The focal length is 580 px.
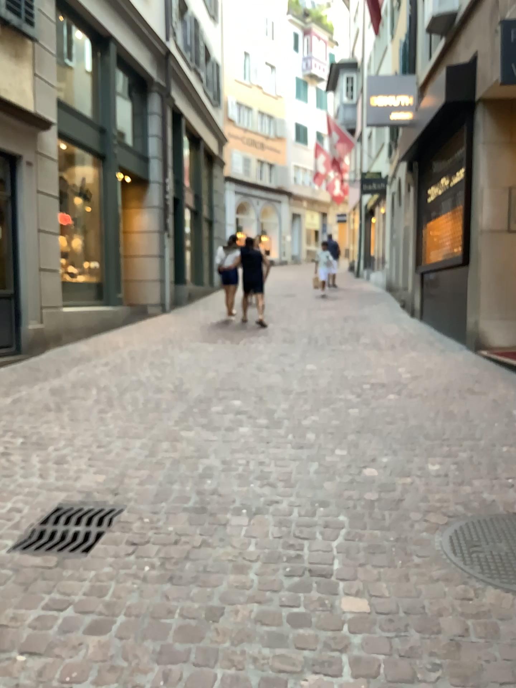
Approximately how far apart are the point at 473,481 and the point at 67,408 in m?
3.05

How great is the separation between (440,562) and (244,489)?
1.10 meters

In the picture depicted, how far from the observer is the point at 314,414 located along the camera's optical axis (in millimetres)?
4453

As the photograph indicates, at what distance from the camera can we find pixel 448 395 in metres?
4.86

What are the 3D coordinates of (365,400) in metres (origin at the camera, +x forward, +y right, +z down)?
(4.78, 0.89, 0.52)

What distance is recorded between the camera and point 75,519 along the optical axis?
283 cm

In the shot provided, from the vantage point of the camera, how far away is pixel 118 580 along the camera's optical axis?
2.27m

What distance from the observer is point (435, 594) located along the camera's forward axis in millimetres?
2129

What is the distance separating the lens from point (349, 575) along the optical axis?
2264 millimetres

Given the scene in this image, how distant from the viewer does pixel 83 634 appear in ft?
6.43

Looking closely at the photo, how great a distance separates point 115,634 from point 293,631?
0.60 m

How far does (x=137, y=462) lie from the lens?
3523 mm

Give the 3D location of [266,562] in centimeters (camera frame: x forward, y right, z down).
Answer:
(237, 4, 92)

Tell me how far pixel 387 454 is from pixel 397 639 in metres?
1.72

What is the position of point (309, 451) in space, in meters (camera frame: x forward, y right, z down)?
(3.64, 0.33, 0.72)

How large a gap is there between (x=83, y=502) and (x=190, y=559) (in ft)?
2.82

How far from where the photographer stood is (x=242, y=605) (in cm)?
210
